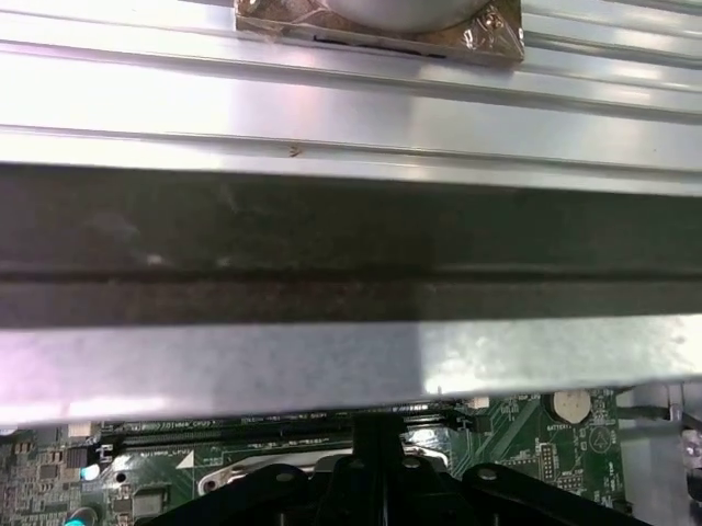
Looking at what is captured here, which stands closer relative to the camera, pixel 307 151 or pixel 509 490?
pixel 509 490

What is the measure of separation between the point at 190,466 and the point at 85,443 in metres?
0.039

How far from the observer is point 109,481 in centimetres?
16.0

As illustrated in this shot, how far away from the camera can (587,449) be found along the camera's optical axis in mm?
205

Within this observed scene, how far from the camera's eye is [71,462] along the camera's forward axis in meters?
0.144

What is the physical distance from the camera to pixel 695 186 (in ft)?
0.884

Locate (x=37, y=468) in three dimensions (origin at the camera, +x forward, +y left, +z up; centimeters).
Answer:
(15.5, 11.2, -7.3)

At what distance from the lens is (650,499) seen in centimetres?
22.4

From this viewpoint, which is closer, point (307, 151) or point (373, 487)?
point (373, 487)

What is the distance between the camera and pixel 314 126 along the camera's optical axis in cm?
22.2

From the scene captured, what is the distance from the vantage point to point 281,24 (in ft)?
0.707

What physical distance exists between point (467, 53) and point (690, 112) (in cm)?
15.7

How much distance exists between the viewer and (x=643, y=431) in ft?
0.753

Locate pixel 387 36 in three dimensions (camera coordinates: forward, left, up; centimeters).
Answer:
(22.8, -2.1, 12.2)

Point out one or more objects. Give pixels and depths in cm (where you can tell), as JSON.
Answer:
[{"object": "dark case wall", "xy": [351, 253]}, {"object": "coin battery", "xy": [570, 409], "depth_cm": 19.8}, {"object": "green motherboard", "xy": [527, 438], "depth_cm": 19.8}]

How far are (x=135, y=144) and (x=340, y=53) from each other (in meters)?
0.114

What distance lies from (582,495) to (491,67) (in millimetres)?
229

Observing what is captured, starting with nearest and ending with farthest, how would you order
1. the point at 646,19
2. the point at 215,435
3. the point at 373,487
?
the point at 373,487 → the point at 215,435 → the point at 646,19
